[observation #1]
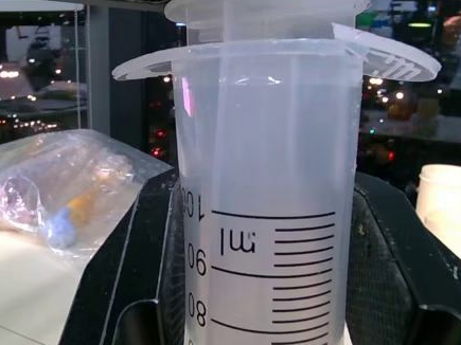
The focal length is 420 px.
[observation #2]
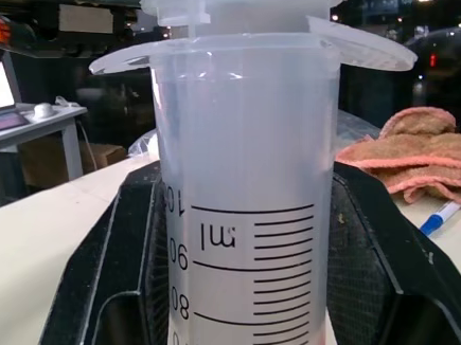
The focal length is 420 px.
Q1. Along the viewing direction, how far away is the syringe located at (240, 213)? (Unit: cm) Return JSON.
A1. {"estimate_cm": 7}

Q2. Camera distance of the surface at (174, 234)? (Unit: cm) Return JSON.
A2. {"estimate_cm": 7}

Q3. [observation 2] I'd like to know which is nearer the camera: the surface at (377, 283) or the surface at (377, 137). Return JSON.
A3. {"estimate": "surface at (377, 283)"}

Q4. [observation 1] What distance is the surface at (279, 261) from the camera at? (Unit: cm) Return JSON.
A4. {"estimate_cm": 7}

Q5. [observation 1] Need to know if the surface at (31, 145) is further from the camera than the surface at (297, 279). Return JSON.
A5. {"estimate": true}

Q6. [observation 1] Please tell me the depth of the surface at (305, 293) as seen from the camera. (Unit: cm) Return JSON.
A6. {"estimate_cm": 7}

